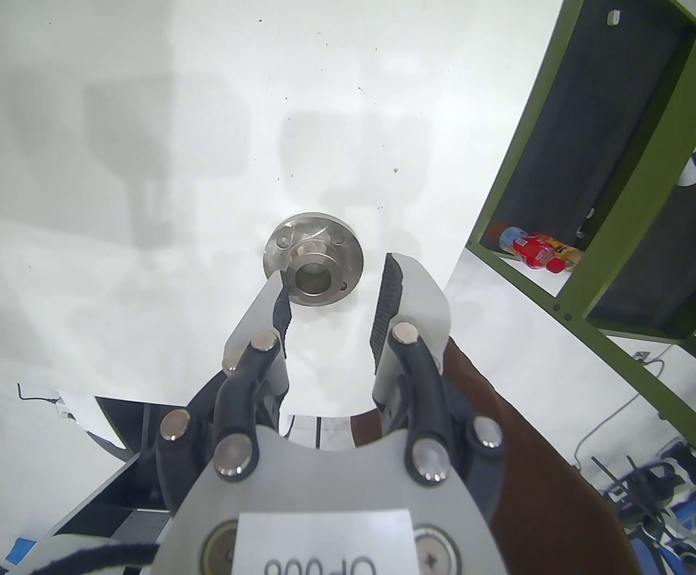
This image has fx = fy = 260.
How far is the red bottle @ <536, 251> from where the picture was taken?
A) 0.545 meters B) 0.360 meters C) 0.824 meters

A

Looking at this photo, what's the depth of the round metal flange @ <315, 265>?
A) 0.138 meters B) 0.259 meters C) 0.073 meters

A

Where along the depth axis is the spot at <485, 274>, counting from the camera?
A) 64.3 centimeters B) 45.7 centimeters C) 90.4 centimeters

C

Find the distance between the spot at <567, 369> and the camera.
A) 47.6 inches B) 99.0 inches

A

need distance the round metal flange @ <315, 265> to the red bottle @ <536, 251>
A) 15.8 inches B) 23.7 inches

B

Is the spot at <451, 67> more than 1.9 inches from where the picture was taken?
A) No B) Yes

B

